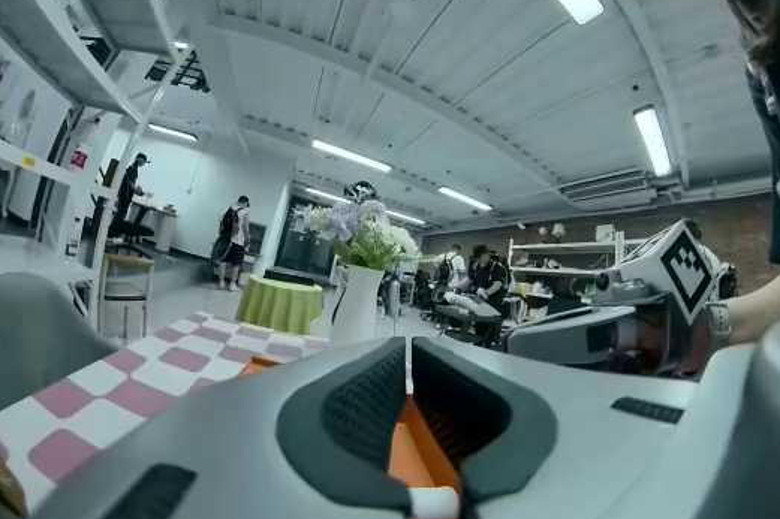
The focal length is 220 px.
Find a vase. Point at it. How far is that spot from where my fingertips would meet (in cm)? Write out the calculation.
Where the fingertips would meet: at (420, 332), depth ≈ 11.0 cm
Vase: at (354, 325), depth ≈ 41.5 cm
Ahead = object depth − fingertip depth = 41.5 − 11.0 = 30.5 cm
Right of the fingertips ≈ -10.7 cm
Down from the fingertips ≈ 13.5 cm
Straight-line distance = √(ahead² + right² + down²) = √(30.5² + (-10.7)² + 13.5²) = 35.0 cm
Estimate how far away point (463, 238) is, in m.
4.818
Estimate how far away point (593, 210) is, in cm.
332.7
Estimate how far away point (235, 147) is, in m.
3.785
